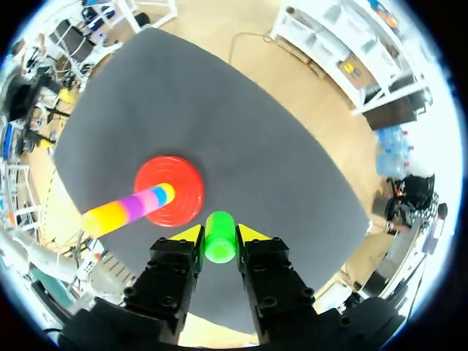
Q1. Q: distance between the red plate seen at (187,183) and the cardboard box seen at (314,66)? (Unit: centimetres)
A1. 152.6 cm.

